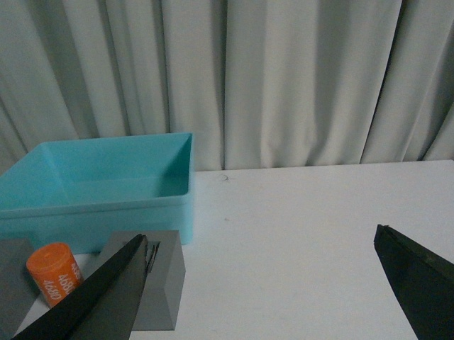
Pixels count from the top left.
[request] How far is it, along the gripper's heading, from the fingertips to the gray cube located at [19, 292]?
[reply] 15.4 centimeters
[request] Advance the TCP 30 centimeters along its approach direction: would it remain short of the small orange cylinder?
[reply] nope
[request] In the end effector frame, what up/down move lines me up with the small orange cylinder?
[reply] 18.8 centimeters down
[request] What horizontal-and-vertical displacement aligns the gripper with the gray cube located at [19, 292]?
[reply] 27.1 centimeters to the left; 23.7 centimeters down
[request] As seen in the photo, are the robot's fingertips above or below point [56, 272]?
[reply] above
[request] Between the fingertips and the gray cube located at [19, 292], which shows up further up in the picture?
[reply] the fingertips
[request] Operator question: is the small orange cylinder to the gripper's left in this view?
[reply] yep
